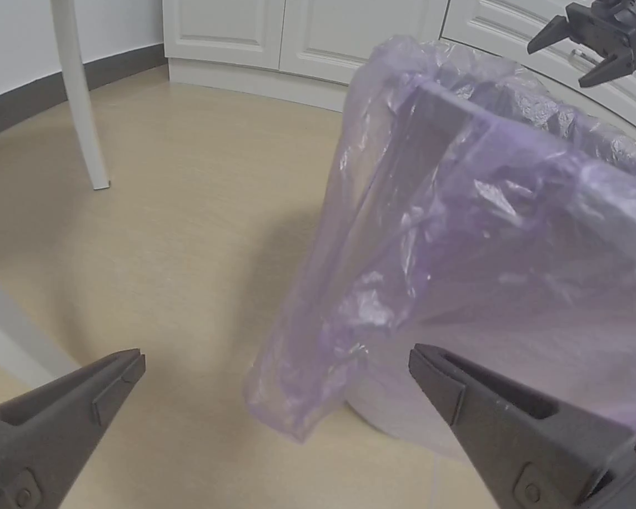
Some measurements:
farther from camera: pixel (115, 383) than pixel (136, 230)? (yes/no)
Answer: no
Range to pixel (298, 16)? Report lengths in cm.
Answer: 57.6
Which is closer to where the photo was taken from, pixel (41, 81) or pixel (176, 457)?
Answer: pixel (176, 457)
What's the depth to pixel (228, 364)? Report lengths in cm.
Answer: 24.6
What's the camera's distance to pixel (14, 278)? Report lengths in cm.
Answer: 22.5
